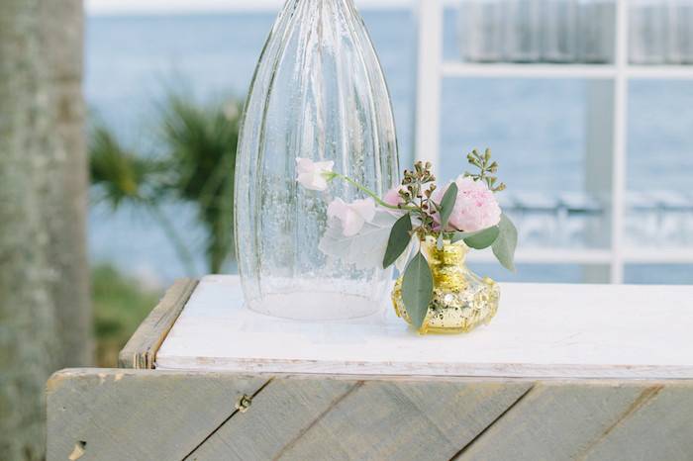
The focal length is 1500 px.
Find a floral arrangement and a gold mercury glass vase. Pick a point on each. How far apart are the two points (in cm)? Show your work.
Floral arrangement: at (415, 223), depth ≈ 134.6 cm
Gold mercury glass vase: at (452, 292), depth ≈ 133.5 cm
Offset across the image ≈ 7.0 cm
Depth offset = 134.6 - 133.5 = 1.1 cm
Total distance = √(offset across the image² + depth offset²) = √(7.0² + 1.1²) = 7.1 cm
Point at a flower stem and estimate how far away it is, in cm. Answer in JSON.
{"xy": [371, 193], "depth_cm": 133.6}
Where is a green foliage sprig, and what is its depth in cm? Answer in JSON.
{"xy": [484, 169], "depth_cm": 135.4}
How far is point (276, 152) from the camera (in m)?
1.42
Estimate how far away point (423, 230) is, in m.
1.33
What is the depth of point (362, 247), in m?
1.35
